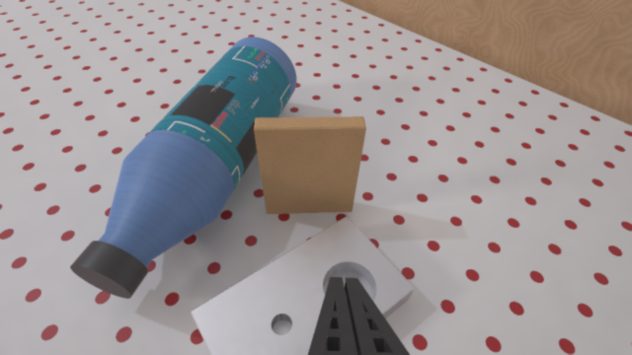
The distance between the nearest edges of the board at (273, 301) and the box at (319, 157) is 13 mm.
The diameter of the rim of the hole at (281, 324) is 10 mm.
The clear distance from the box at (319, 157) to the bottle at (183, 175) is 14 mm.
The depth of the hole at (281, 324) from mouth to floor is 9 mm.
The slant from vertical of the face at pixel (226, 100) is 67°.
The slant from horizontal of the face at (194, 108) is 1°.
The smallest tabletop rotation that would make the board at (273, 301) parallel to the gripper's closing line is 37°.
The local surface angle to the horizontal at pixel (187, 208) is 67°.
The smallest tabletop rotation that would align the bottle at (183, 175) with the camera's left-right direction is 73°.
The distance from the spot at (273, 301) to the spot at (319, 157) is 77 mm.
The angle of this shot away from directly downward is 41°.
